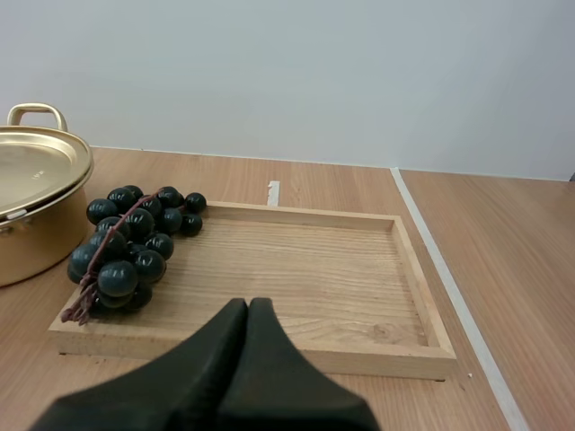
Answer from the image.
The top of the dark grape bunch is three inches above the table.
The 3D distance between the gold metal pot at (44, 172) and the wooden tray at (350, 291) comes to eleven inches.
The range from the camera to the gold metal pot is eleven inches.
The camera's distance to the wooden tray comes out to eleven inches.
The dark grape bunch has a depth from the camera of nine inches.
